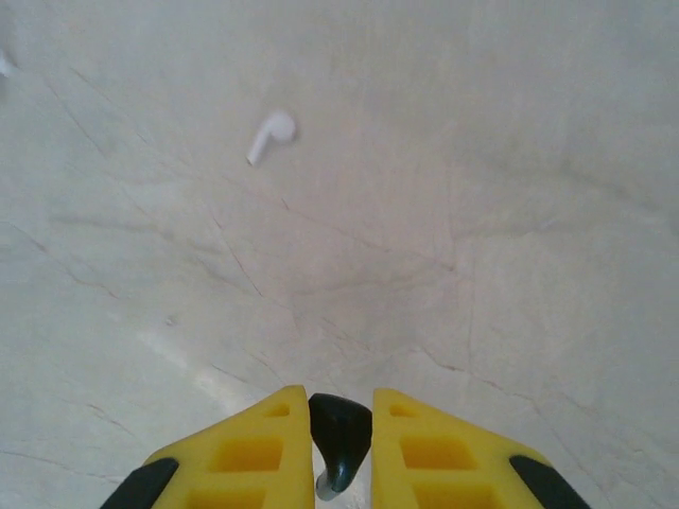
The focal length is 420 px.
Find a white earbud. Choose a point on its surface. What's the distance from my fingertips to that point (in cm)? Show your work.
Where the fingertips would meet: pixel (341, 413), depth ≈ 9.3 cm
White earbud: pixel (279, 127), depth ≈ 23.1 cm
Forward = object depth - fingertip depth = 23.1 - 9.3 = 13.8 cm
Right of the fingertips ≈ -3.2 cm
Down from the fingertips ≈ -10.6 cm
Straight-line distance = √(forward² + right² + down²) = √(13.8² + (-3.2)² + (-10.6)²) = 17.7 cm
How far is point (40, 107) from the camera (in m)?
0.244
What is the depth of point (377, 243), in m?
0.230
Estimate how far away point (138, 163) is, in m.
0.240
